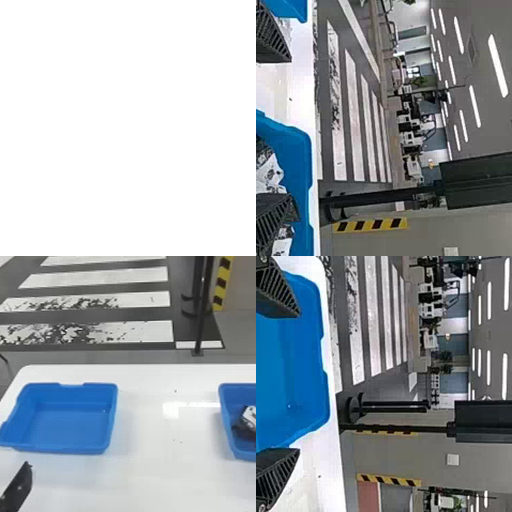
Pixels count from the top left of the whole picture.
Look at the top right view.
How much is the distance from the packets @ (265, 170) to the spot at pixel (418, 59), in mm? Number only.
8698
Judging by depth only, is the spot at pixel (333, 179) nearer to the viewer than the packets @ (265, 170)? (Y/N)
N
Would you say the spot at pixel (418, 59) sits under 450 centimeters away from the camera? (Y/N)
N
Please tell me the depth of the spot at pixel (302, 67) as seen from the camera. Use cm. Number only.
70.8
